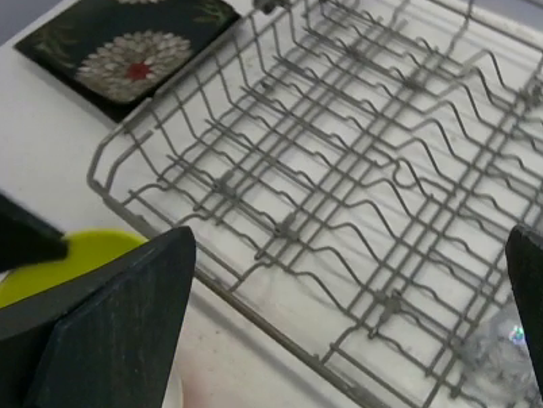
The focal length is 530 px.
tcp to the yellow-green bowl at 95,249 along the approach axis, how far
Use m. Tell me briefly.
0.090 meters more.

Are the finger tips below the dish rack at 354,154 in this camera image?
Yes.

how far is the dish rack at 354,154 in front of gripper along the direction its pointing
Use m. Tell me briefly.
0.291 meters in the pointing direction.

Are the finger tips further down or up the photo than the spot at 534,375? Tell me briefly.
In the photo, the finger tips appear further up.

